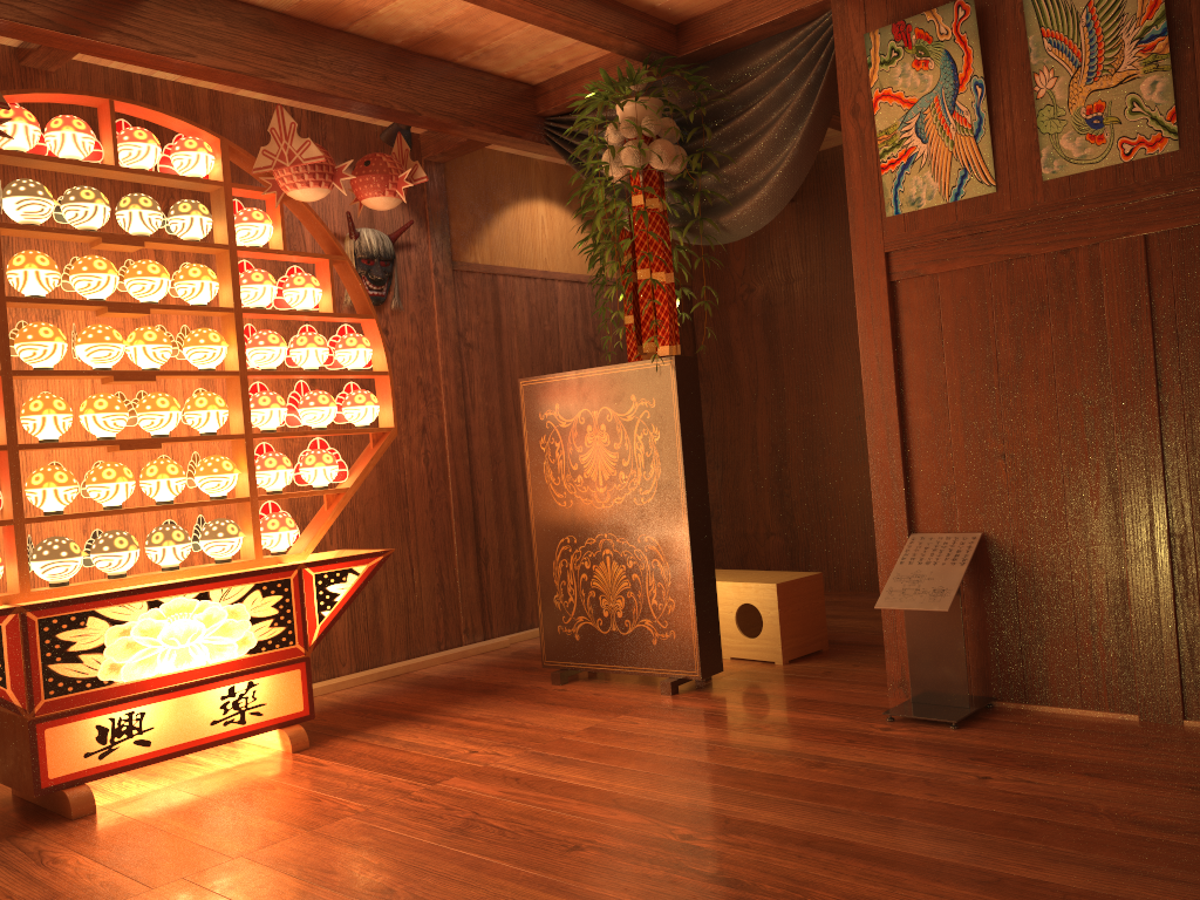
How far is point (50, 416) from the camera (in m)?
3.106
